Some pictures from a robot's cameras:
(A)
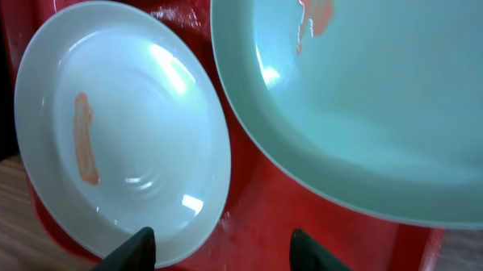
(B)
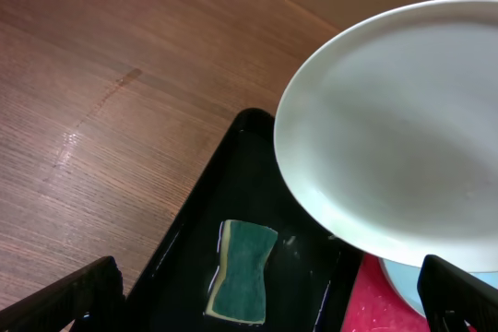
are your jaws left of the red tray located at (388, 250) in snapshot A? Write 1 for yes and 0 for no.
1
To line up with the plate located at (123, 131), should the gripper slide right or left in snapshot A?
Left.
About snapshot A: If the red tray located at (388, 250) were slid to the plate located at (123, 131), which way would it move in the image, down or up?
Up.
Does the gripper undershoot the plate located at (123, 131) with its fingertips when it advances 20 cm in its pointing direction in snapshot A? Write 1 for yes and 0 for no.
0
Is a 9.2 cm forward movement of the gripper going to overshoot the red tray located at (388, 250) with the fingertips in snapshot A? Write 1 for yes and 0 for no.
1
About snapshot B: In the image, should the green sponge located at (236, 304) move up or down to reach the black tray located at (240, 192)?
Up.
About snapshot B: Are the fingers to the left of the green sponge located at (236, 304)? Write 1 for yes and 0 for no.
0
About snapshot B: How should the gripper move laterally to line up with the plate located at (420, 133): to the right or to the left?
Right.
